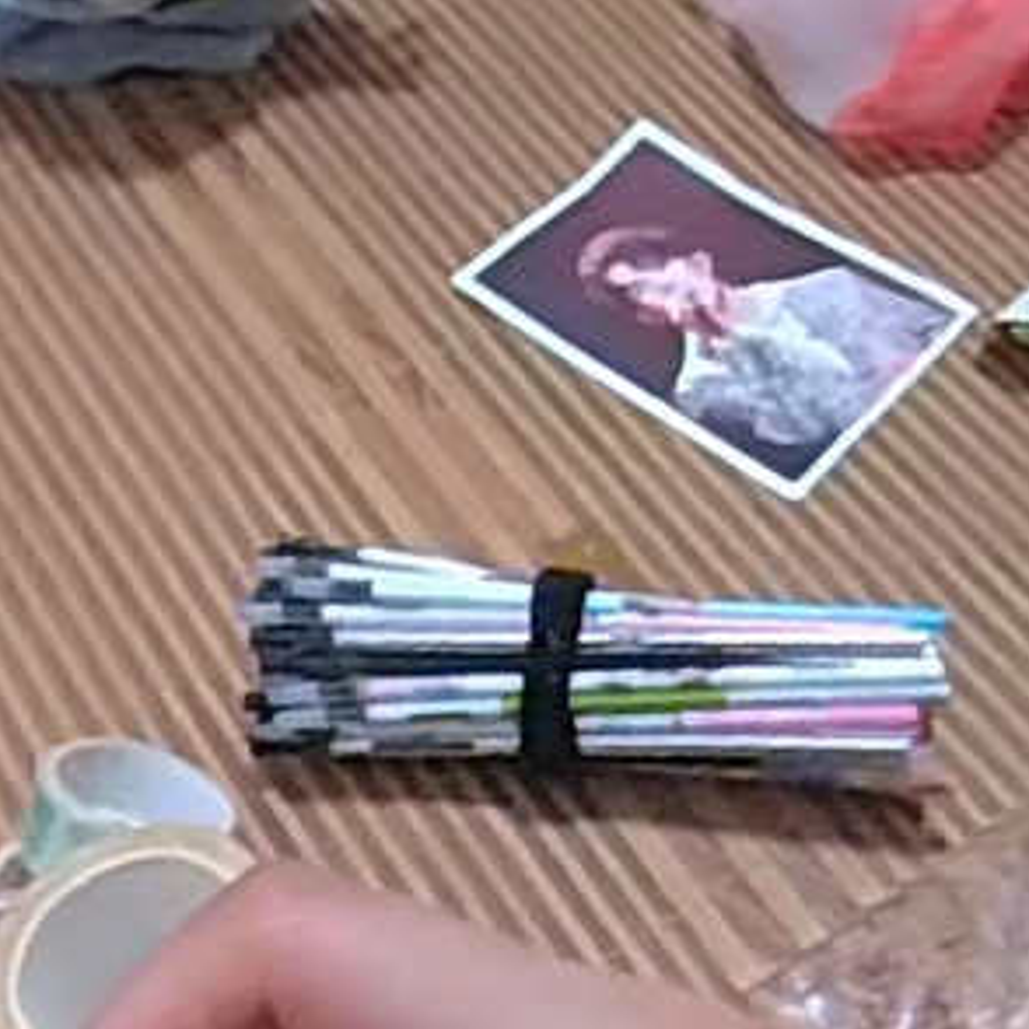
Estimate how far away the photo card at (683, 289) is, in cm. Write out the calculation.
Edges: (549, 200), (887, 412)
Real size ~ 9.7 cm
Size in pixels = sqrt((887 - 549)**2 + (412 - 200)**2) = 399 px
Focal length ~ 2020 px
Depth = focal length * real size / size in pixels = 2020 * 9.7 / 399 = 49.1 cm
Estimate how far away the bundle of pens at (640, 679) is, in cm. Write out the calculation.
Edges: (249, 643), (950, 688)
Real size ~ 13.9 cm
Size in pixels = sqrt((950 - 249)**2 + (688 - 643)**2) = 702 px
Depth = focal length * real size / size in pixels = 2020 * 13.9 / 702 = 40.0 cm
